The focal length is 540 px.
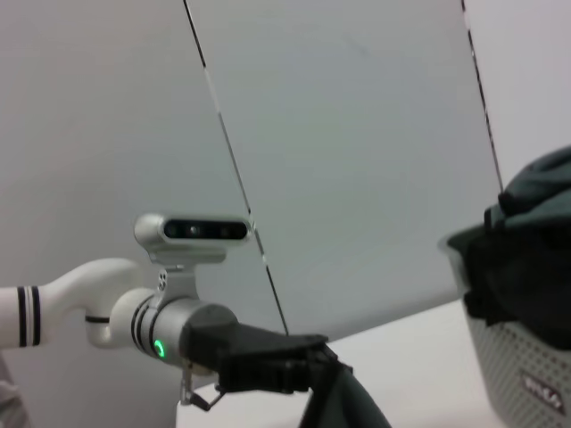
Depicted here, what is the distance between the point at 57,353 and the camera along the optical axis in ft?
2.549

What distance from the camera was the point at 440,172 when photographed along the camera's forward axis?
0.835 m

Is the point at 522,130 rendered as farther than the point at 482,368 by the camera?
Yes

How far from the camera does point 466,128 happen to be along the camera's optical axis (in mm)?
829

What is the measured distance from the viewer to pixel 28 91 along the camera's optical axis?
725 mm

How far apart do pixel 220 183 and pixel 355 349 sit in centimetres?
31.1

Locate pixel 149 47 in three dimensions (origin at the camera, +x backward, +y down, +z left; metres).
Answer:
(-0.744, -0.230, 0.194)

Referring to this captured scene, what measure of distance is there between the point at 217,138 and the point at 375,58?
0.260 metres

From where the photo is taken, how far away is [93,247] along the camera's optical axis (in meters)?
0.773

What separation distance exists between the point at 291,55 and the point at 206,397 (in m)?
0.504

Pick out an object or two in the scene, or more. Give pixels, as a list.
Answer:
- grey cloth [348,406]

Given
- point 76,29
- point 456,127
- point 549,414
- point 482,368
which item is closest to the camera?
point 549,414

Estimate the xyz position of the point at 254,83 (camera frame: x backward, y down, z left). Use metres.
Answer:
(-0.775, -0.190, 0.053)

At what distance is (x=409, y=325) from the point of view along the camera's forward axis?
0.809m

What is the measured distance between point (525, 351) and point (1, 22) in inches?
28.39

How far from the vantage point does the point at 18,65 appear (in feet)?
2.358

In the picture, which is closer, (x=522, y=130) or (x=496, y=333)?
(x=496, y=333)

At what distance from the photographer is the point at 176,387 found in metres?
0.813
